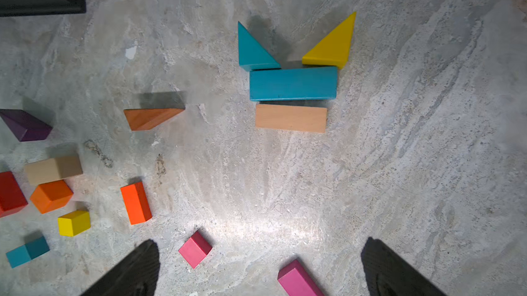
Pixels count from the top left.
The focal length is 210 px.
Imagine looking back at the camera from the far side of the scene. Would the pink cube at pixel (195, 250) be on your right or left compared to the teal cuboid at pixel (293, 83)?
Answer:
right
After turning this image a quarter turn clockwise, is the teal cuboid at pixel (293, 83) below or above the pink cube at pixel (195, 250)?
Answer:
below
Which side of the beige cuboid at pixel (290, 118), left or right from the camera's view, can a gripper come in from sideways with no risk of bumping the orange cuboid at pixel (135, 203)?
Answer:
right
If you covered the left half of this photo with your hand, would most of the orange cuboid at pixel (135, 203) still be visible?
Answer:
no
